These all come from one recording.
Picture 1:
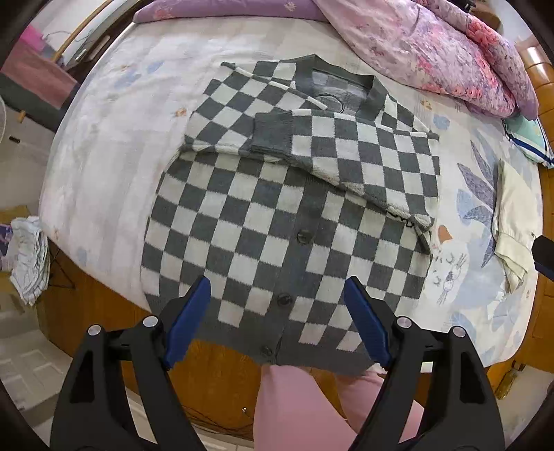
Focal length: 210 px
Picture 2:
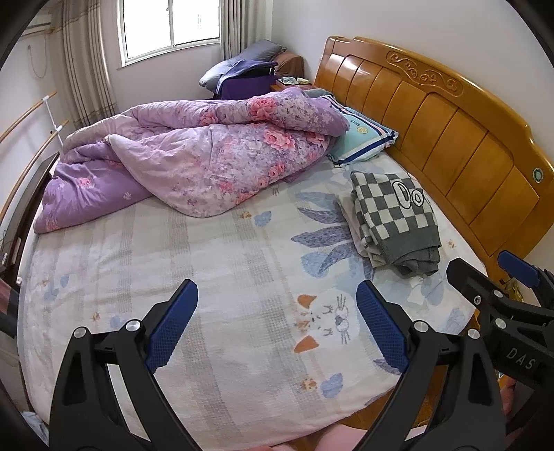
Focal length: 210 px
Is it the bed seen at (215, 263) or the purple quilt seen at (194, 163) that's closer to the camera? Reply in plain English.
Between the purple quilt seen at (194, 163) and the bed seen at (215, 263), the nearer to the camera turns out to be the bed.
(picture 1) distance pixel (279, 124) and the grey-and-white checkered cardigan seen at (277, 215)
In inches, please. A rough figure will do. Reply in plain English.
The vector from pixel (279, 124) to the grey-and-white checkered cardigan seen at (277, 215) has a length of 7 inches.
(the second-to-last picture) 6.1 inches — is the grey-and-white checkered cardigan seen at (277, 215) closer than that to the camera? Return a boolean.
False
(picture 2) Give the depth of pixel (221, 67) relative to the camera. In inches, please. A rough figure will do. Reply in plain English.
Pixel (221, 67) is at a depth of 72 inches.
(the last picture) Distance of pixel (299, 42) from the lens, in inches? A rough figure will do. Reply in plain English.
The z-distance from the camera to pixel (299, 42) is 64 inches.
